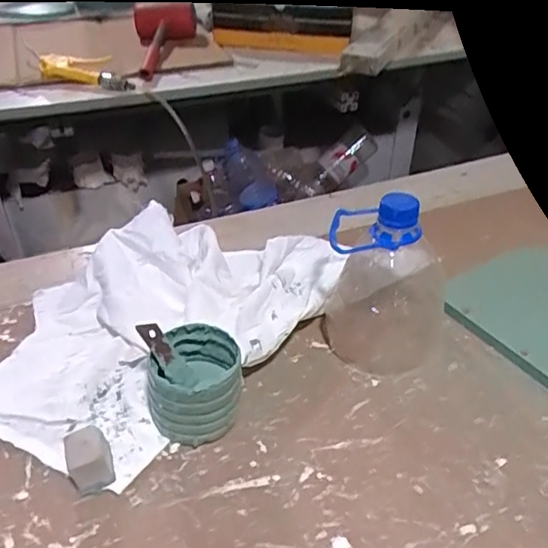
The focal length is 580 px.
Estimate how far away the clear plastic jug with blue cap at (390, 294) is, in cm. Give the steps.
Opposite edges: (392, 191), (380, 374)
Real size: about 15.4 cm
Size in the image = sqrt((392 - 380)^2 + (374 - 191)^2) = 183 px
Depth = focal length * real size / size in the image = 580 * 15.4 / 183 = 48.8 cm
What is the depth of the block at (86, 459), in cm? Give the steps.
Opposite edges: (80, 428), (98, 491)
Real size: about 4.4 cm
Size in the image = sqrt((98 - 80)^2 + (491 - 428)^2) = 66 px
Depth = focal length * real size / size in the image = 580 * 4.4 / 66 = 38.7 cm
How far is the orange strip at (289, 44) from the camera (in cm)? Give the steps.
Opposite edges: (213, 37), (346, 47)
Real size: about 22.7 cm
Size in the image = sqrt((346 - 213)^2 + (47 - 37)^2) = 133 px
Depth = focal length * real size / size in the image = 580 * 22.7 / 133 = 99.0 cm
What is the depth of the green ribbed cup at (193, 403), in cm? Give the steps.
Opposite edges: (194, 323), (194, 446)
Real size: about 9.0 cm
Size in the image = 446 - 323 = 123 px
Depth = focal length * real size / size in the image = 580 * 9.0 / 123 = 42.4 cm
